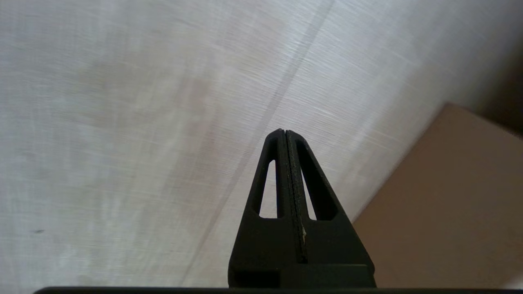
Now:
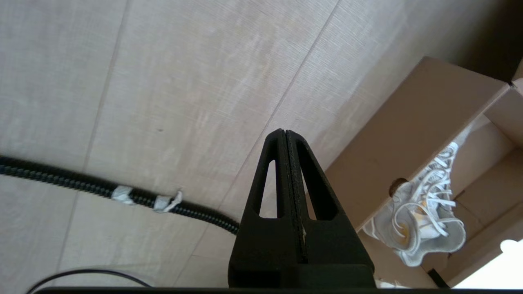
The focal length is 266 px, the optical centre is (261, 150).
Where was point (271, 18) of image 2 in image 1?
[201, 34]
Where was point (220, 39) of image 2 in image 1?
[105, 83]
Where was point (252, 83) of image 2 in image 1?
[187, 147]
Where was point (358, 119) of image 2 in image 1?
[369, 171]
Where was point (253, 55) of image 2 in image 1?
[179, 104]
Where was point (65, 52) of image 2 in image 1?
out of view
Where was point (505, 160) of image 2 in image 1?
out of view
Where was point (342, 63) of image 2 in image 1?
[342, 97]
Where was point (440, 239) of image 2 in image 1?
out of view
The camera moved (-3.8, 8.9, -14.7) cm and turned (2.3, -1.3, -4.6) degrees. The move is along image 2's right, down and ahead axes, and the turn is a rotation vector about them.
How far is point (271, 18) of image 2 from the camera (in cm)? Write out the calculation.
In image 1: (201, 34)
Lens distortion: small
Corrected for the turn = (201, 34) rotated by (-2.3, 1.3, 4.6) degrees = (217, 43)
Parallax in x = 217 - 271 = -54 px
Pixels from centre = 217 - 261 = -44 px
Depth = (focal length · move right - pixels from centre · move ahead) / parallax = (266 · (-3.8) - (-44) · (-14.7)) / (-54) = (-1010.8 - 646.8) / (-54) = -1657.6 / (-54) = 30.7 cm
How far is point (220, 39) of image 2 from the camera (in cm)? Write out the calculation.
In image 1: (105, 83)
Lens distortion: small
Corrected for the turn = (105, 83) rotated by (-2.3, 1.3, 4.6) degrees = (120, 83)
Parallax in x = 120 - 220 = -100 px
Pixels from centre = 120 - 261 = -141 px
Depth = (focal length · move right - pixels from centre · move ahead) / parallax = (266 · (-3.8) - (-141) · (-14.7)) / (-100) = (-1010.8 - 2072.7) / (-100) = -3083.5 / (-100) = 30.8 cm
